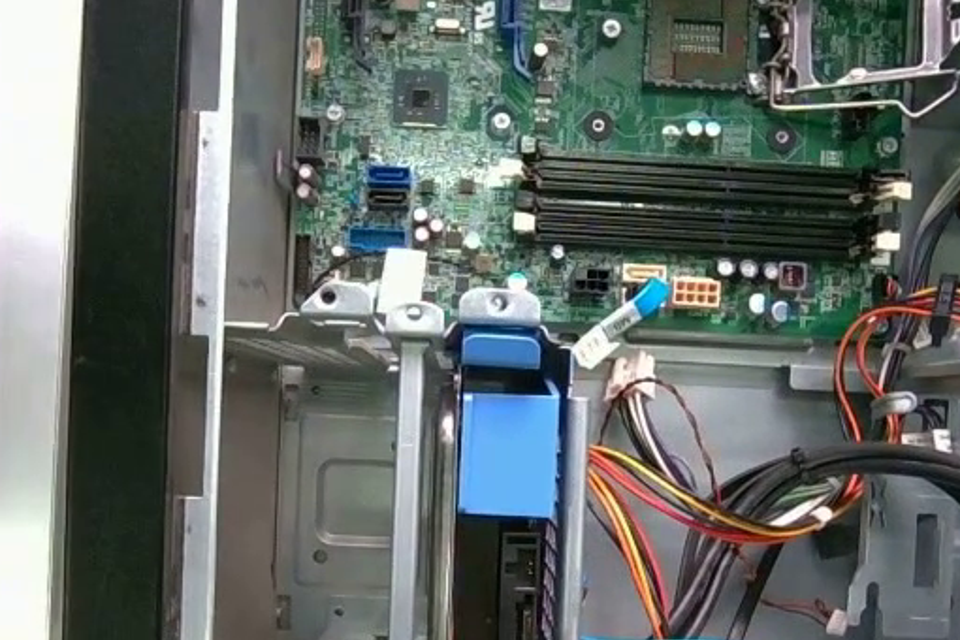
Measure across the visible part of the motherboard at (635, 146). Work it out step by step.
Real size ≈ 24.6 cm
Opposite edges: (297, 136), (901, 154)
Apparent size = sqrt((901 - 297)^2 + (154 - 136)^2) = 604 px
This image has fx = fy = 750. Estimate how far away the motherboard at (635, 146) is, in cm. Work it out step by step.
Distance = focal length * real size / apparent size = 750 * 24.6 / 604 = 30.5 cm
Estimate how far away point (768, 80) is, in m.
0.301
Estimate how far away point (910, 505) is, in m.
0.265
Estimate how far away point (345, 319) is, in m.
0.168
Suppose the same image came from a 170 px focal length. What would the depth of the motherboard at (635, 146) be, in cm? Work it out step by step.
Distance = focal length * real size / apparent size = 170 * 24.6 / 604 = 6.9 cm
